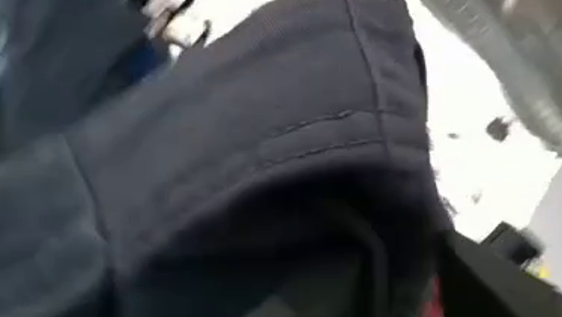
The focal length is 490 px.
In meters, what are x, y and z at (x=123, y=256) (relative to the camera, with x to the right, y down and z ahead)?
(-0.037, 0.023, 0.122)

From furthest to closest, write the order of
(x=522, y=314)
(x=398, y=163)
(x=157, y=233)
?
(x=157, y=233)
(x=398, y=163)
(x=522, y=314)

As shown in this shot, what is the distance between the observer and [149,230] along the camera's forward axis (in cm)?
11.8

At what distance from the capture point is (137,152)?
0.426 feet

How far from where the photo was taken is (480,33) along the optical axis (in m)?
2.94

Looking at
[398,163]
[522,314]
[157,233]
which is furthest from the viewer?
[157,233]

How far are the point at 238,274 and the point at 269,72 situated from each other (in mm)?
47

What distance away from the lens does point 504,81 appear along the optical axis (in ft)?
10.24

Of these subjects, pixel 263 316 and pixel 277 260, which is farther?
pixel 277 260

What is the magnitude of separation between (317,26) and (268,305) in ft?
0.22

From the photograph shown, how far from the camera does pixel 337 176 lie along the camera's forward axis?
99mm

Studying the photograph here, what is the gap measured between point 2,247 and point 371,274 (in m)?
0.11

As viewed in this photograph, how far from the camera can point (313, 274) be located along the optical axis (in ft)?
0.27

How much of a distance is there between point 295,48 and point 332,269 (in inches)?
2.09

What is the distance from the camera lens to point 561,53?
2.40 m

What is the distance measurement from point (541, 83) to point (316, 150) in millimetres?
3643

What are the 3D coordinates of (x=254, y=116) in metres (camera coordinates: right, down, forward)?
(-0.005, -0.009, 0.111)

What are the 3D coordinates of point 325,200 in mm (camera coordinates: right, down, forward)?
(10, 9, 103)

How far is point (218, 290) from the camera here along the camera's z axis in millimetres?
115

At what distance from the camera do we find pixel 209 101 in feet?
0.39

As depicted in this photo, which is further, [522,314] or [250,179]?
[250,179]

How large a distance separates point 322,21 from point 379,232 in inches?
1.94
